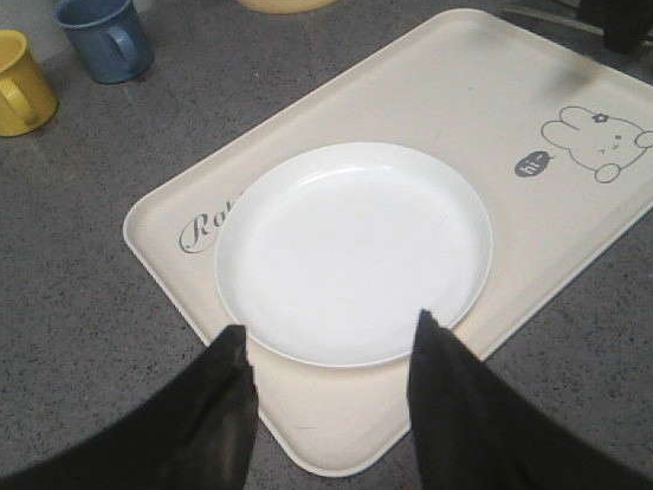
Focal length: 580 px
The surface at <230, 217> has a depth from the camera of 41.2 centimetres.
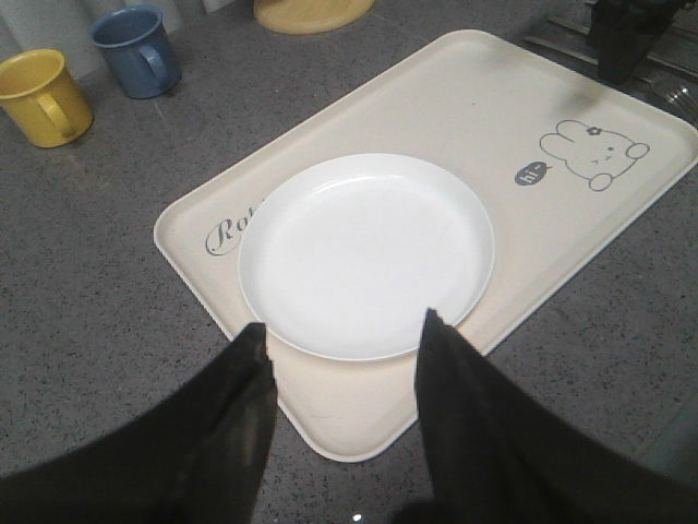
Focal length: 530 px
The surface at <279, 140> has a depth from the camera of 48.2 centimetres.
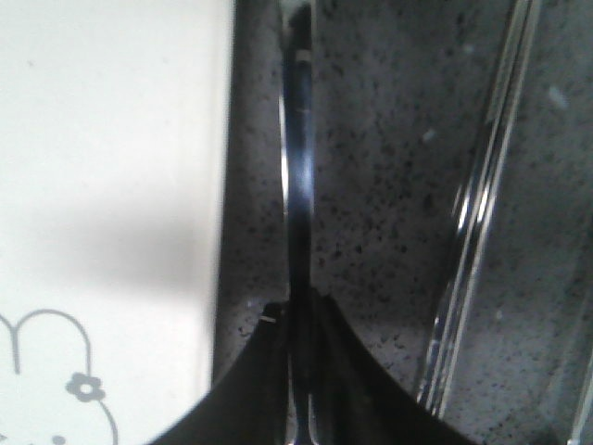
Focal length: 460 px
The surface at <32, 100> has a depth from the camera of 12.4 centimetres.
